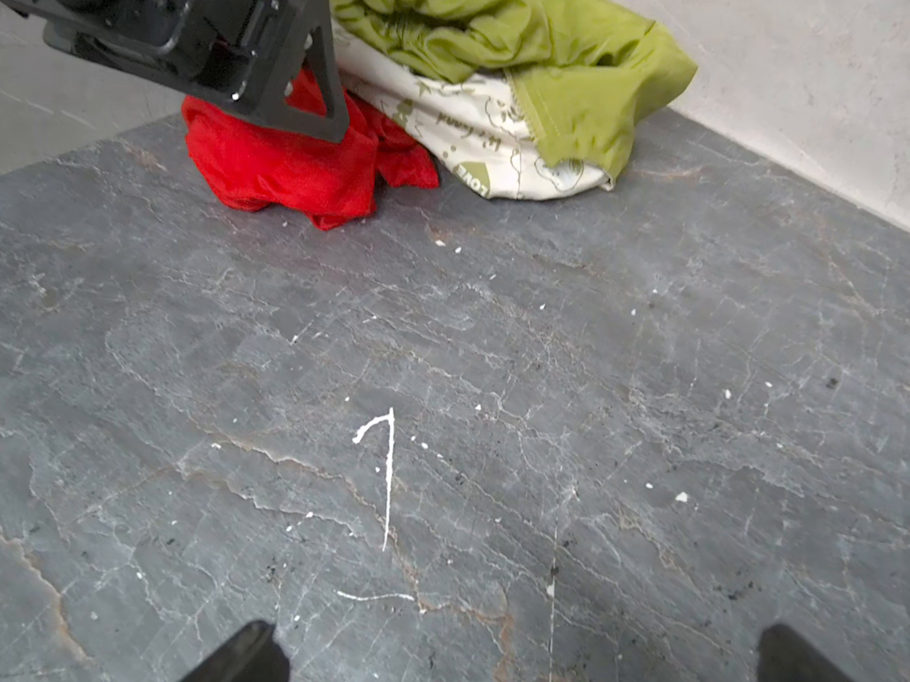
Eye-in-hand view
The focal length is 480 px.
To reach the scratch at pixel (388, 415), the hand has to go left.
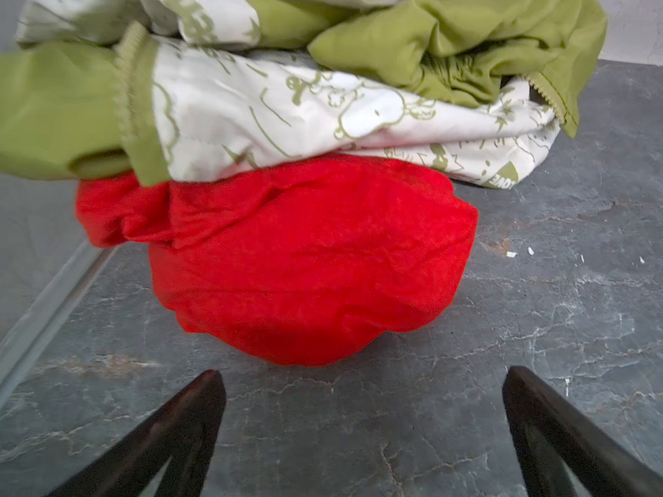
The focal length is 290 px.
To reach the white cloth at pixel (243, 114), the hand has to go left.
